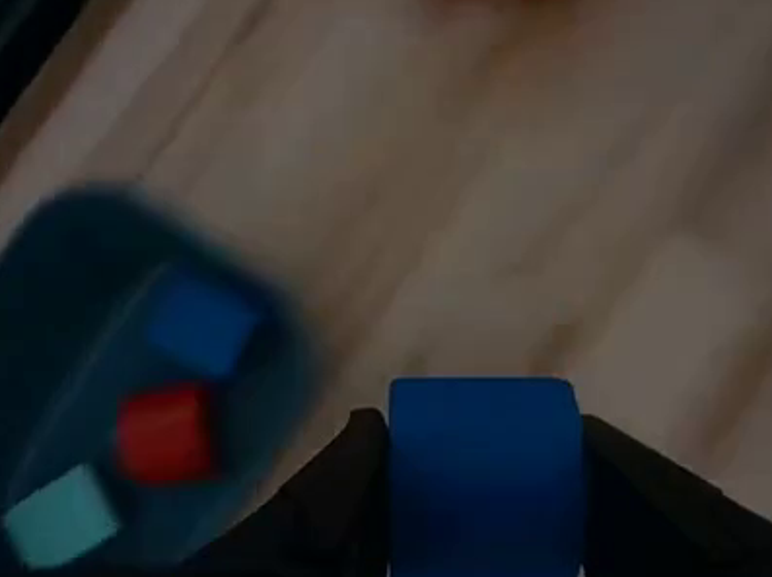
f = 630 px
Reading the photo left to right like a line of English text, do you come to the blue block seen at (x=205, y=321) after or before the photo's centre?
Before

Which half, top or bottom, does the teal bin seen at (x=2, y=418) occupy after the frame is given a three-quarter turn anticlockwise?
Top

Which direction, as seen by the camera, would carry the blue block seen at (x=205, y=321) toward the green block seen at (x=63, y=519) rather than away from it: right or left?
Left

